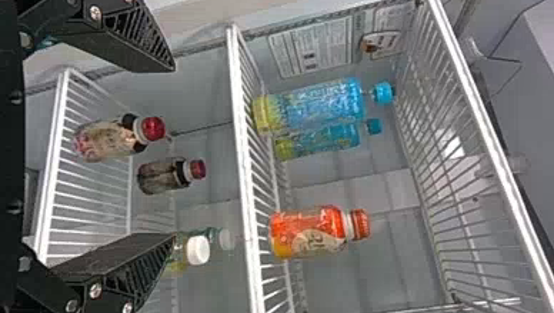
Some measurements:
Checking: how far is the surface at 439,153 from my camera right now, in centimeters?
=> 49.1 centimeters
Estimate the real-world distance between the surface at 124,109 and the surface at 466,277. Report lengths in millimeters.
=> 732 millimeters
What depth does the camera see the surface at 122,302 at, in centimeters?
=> 13.2 centimeters
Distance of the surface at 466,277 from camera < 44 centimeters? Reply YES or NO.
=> NO
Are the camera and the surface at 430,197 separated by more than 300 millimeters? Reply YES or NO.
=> YES
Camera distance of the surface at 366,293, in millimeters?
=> 637 millimeters
